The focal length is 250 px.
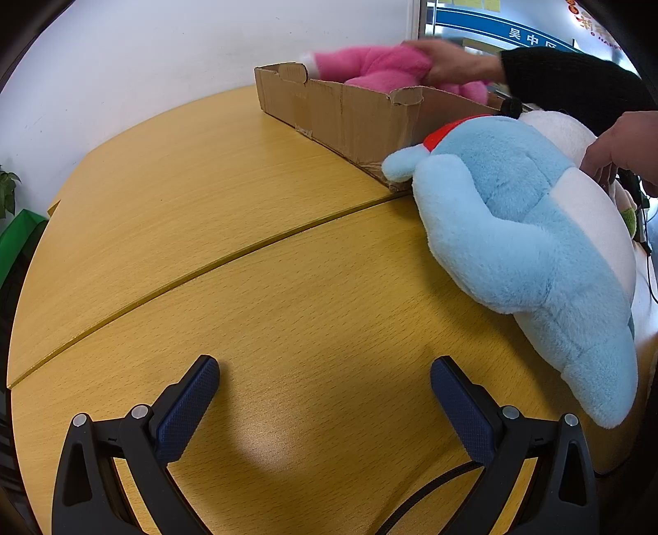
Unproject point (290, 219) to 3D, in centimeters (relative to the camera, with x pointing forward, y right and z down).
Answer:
(18.5, -2.6, -4.8)

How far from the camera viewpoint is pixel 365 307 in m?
0.142

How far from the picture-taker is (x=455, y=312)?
0.455 feet

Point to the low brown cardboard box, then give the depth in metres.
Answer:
(353, 115), 0.177 metres

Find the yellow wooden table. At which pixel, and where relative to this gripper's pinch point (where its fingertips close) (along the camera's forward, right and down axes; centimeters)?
(255, 312), offset (0.9, -3.9, -1.8)

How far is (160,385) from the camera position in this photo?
0.366 feet

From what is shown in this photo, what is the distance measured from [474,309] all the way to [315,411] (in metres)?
0.113

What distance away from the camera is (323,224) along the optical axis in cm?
18.1

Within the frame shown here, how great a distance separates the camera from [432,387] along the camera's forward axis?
10.6cm

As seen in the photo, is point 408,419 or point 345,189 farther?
point 345,189

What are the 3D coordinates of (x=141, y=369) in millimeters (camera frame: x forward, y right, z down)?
(116, -110, 51)

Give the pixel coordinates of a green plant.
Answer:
(8, 187)

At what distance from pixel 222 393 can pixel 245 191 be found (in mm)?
170

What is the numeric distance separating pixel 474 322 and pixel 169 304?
0.193 meters

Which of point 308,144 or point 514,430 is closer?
point 514,430

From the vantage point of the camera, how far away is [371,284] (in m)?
0.151

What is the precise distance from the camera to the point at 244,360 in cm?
12.3

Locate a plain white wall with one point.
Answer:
(164, 61)

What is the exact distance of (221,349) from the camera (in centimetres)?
12.7

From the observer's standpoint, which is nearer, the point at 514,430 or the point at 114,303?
the point at 514,430

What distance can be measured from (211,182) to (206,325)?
0.523 ft

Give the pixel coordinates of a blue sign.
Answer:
(501,29)
